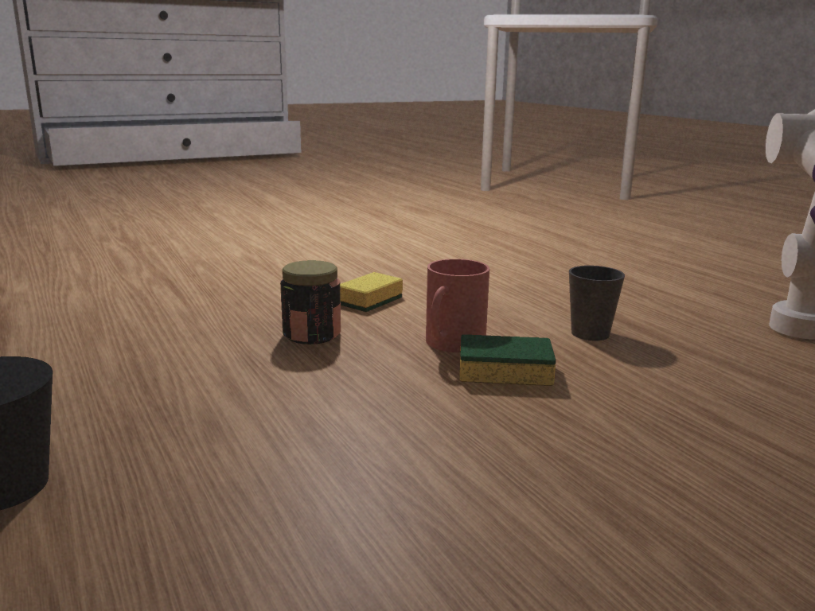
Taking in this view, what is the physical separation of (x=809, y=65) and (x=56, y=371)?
417.3cm

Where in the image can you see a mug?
(455, 301)

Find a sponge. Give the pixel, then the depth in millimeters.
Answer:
(370,291), 1066 millimeters

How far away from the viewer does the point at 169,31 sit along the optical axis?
2457 mm

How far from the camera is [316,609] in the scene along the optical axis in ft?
1.63

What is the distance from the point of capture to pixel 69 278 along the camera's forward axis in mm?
1208

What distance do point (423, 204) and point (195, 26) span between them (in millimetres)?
1231

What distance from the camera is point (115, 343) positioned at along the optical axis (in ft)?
3.09

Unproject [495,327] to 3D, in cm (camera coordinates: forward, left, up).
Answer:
(101.6, -12.3, -3.1)

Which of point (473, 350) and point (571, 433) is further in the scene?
point (473, 350)

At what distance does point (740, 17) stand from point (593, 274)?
392.7cm

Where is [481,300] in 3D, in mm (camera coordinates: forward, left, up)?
(919, -94, 7)

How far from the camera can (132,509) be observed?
0.60 meters

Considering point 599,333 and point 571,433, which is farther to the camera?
point 599,333

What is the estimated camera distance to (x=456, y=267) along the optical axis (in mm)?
972

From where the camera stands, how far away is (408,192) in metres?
1.99

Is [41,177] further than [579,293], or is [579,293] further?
[41,177]

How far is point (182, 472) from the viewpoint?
2.153 feet

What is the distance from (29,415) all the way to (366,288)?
1.837 feet
